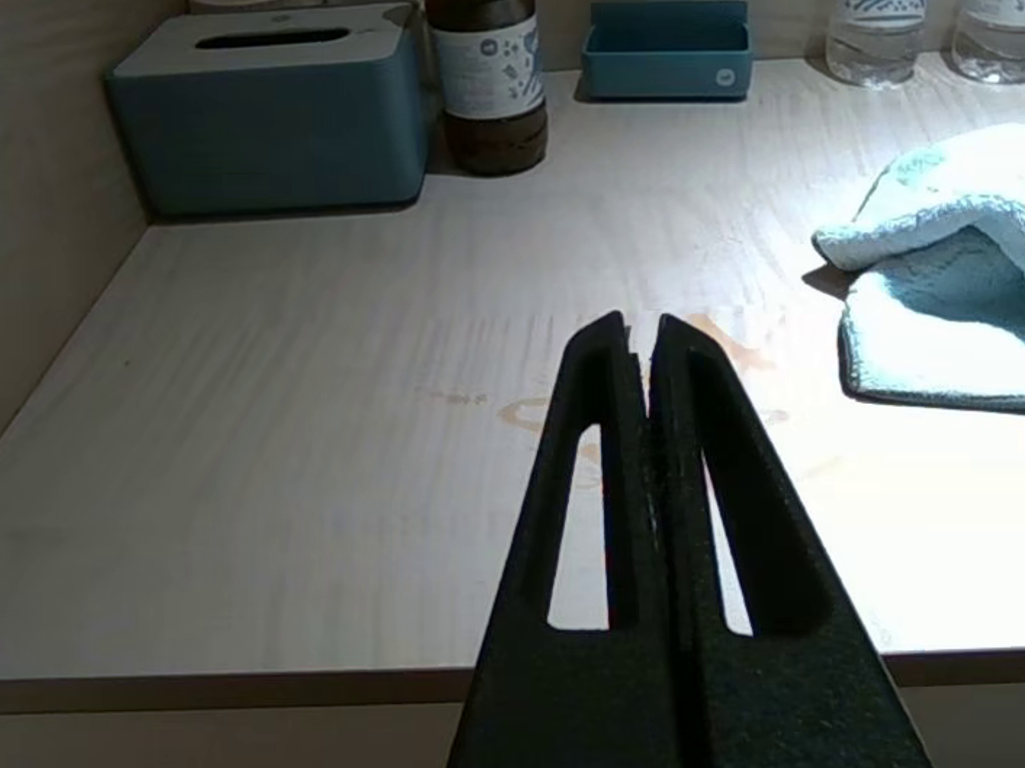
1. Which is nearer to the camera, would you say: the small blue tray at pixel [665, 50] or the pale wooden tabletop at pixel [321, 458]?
The pale wooden tabletop.
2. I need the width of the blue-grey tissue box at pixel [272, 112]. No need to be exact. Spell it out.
Seventeen centimetres.
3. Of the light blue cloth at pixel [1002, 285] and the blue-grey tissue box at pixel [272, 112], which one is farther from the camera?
The blue-grey tissue box.
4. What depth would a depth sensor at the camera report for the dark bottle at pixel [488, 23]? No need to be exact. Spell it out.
Fifty-two centimetres.
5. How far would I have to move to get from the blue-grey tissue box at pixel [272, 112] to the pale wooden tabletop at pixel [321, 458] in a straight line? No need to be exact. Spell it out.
Twenty-two centimetres.
